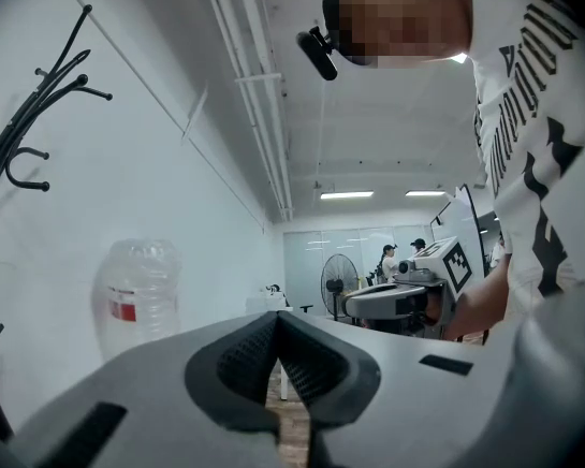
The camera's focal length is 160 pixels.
Q: Is pixel (244, 176) farther from the camera than pixel (166, 245), or is it the other way around?
A: Pixel (244, 176).
Q: Is pixel (147, 148) farther from the camera than pixel (318, 240), or is it the other way around?
A: Pixel (318, 240).
Q: Is pixel (254, 177) farther from the camera than pixel (295, 254), or is it the other way around?
A: Pixel (295, 254).
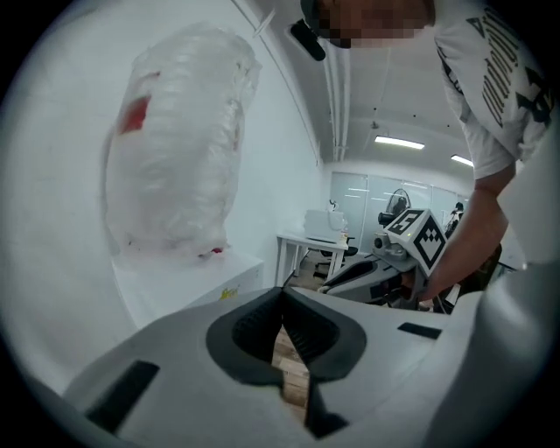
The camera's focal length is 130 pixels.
Q: Is pixel (372, 182) farther from the camera than pixel (175, 175), or is it the other way around?
A: Pixel (372, 182).
Q: Is pixel (368, 124) farther from the camera than pixel (378, 195), or is it the other way around?
A: Pixel (378, 195).
Q: Is pixel (199, 193) farther from the camera than pixel (311, 135), or is it the other way around?
A: Pixel (311, 135).
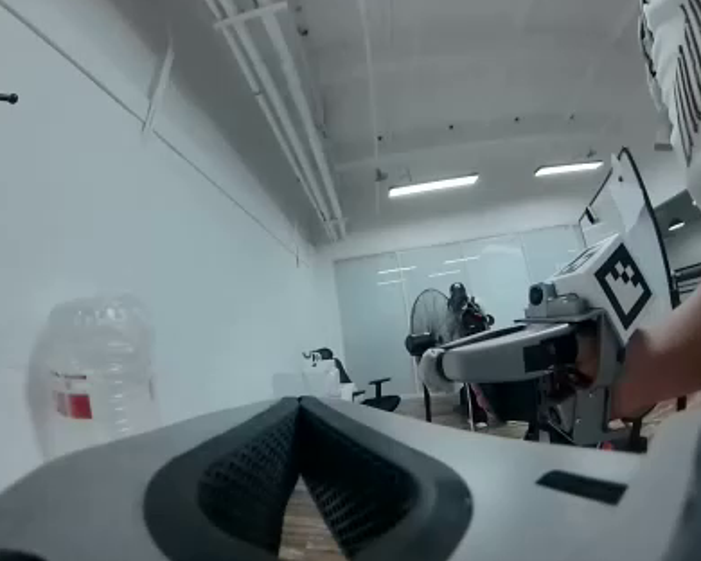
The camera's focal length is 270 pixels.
Q: Is pixel (399, 365) farther from the camera than pixel (193, 63), or is it the other way around?
A: Pixel (399, 365).
Q: Is pixel (405, 160) farther from the camera than pixel (220, 202), or is it the other way around?
A: Pixel (405, 160).
Q: Is pixel (491, 209) farther from the camera than pixel (311, 159), or is it the other way around?
A: Pixel (491, 209).
